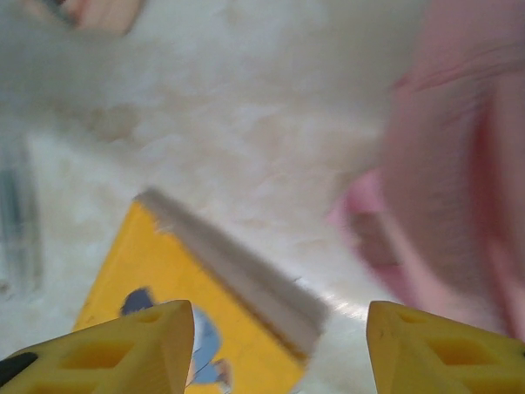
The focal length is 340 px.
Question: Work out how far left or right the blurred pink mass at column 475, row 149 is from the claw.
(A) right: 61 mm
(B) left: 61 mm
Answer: A

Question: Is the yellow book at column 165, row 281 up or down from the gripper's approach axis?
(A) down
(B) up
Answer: A

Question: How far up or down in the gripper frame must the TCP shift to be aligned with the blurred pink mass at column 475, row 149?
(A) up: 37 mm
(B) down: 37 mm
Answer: A

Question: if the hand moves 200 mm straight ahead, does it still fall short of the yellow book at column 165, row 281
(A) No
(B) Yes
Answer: A

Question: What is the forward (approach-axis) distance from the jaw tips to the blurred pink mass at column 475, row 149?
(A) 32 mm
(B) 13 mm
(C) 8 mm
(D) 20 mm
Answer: A

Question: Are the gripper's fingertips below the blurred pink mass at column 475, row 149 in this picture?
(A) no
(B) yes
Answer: B

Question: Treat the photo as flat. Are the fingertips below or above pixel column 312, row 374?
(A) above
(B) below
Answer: A

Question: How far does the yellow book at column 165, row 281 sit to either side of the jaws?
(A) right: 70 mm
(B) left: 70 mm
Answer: B

